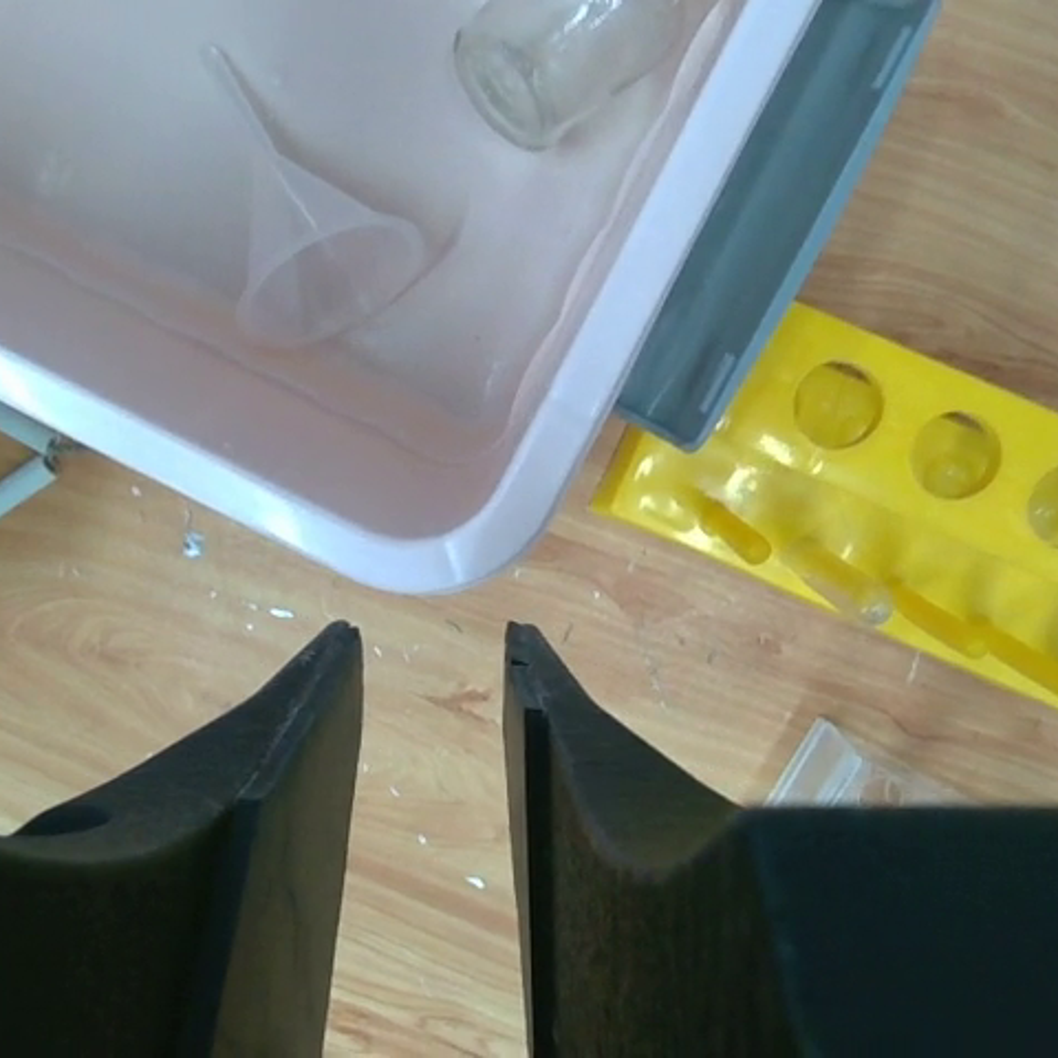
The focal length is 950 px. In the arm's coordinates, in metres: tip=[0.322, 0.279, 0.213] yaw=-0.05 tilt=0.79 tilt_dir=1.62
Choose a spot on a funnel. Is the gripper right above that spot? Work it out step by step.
Funnel: at (338, 254)
Spot straight below the gripper: (462, 602)
Error right in the image ~ -0.060 m
Error up in the image ~ 0.098 m
Image right, in the arm's axes = (cos(yaw), sin(yaw)) = (cos(-0.05), sin(-0.05)) = (0.999, -0.050)
Image up, in the arm's axes = (-sin(yaw), cos(yaw)) = (0.050, 0.999)
Move = error right * image right + error up * image up = -0.060 * (0.999, -0.050) + 0.098 * (0.050, 0.999) = (-0.055, 0.101) m
Goal = tip + move = (0.322, 0.279) + (-0.055, 0.101) = (0.267, 0.380) m
Length of the move = sqrt((-0.055)**2 + 0.101**2) = 0.115 m
Lined up (within 0.02 m)? 0.115 >= 0.02, so no
